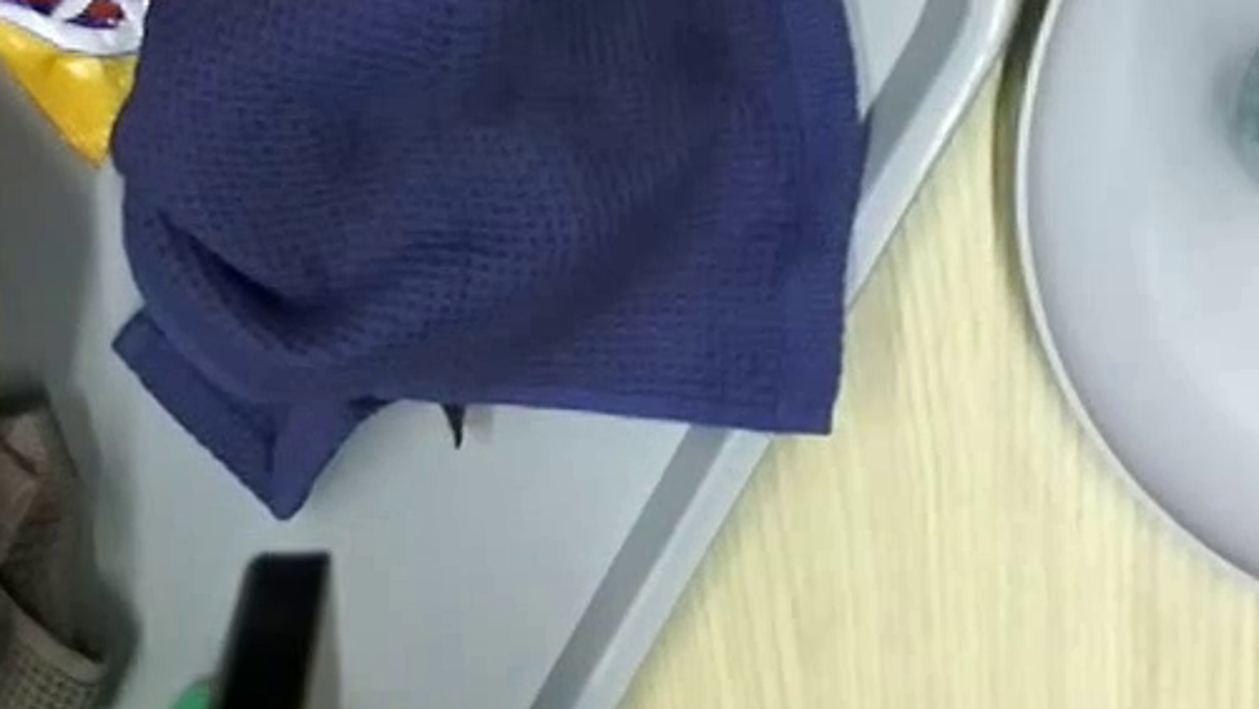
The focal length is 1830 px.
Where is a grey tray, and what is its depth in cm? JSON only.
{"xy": [521, 539], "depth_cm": 52.7}
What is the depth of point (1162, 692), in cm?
51.9
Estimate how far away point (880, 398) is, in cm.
50.7
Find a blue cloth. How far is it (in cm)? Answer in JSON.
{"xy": [486, 137], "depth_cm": 44.2}
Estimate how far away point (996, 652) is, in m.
0.52
